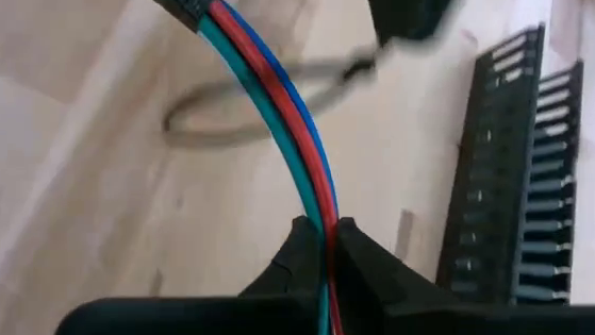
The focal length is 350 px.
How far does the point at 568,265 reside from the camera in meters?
0.20

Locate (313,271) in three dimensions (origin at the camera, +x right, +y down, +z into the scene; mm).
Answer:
(3, 21, 70)

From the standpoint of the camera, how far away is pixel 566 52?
1.094 ft

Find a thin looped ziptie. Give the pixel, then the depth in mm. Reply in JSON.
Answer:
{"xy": [235, 112], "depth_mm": 172}

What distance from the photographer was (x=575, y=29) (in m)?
0.35

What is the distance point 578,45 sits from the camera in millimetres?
345

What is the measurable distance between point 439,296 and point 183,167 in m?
0.12

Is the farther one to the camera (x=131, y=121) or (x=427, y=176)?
(x=427, y=176)

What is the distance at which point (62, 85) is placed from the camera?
14.0 cm

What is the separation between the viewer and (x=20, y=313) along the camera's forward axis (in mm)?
119

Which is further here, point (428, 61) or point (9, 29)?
point (428, 61)

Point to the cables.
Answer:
(288, 116)

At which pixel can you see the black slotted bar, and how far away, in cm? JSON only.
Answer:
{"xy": [511, 180], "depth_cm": 19.8}

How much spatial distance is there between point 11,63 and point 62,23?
2.6 centimetres

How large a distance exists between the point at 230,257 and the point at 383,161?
0.11 meters

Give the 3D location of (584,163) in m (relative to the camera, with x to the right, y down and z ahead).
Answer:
(0.262, -0.004, 0.316)

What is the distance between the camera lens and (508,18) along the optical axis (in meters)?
0.30

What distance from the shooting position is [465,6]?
27.4 centimetres

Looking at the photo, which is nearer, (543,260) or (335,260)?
(335,260)

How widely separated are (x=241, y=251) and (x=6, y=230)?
90 mm
